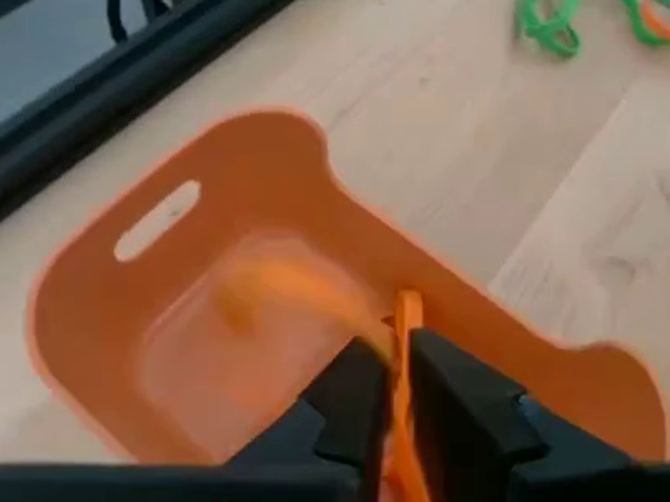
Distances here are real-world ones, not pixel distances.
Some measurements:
how far between the spot at pixel (494, 158) and the spot at pixel (384, 32)
8.7 cm

how far between the spot at pixel (479, 278) and the spot at pixel (39, 431)
16.5 cm

how far between the spot at pixel (225, 133) and the spot at pixel (117, 165)
8.1 cm

